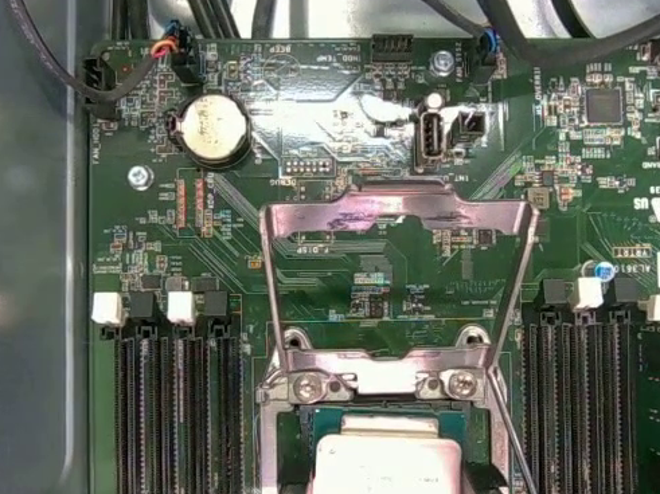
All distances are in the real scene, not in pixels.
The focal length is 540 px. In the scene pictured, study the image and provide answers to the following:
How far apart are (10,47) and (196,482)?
0.129 meters

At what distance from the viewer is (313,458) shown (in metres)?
0.153

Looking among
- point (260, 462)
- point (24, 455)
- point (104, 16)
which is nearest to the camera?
point (24, 455)

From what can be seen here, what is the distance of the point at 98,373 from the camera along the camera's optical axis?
163mm

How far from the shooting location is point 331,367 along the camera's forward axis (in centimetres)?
15.9

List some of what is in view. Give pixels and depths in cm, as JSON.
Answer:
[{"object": "round silver battery", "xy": [214, 129], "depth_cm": 16.6}]

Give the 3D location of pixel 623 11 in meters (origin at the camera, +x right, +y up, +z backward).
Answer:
(0.103, 0.083, -0.186)

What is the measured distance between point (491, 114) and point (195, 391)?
127mm

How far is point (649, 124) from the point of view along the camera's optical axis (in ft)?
0.553

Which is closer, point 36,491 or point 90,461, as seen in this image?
point 36,491

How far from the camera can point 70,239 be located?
0.535 feet

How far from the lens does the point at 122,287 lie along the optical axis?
0.549 feet

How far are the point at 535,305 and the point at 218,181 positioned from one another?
4.16 inches

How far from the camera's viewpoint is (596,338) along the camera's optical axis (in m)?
0.158

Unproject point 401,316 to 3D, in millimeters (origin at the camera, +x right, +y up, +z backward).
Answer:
(22, -22, -165)

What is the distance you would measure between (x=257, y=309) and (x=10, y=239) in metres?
0.068

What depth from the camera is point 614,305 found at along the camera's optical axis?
149mm

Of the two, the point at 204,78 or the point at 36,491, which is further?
the point at 204,78
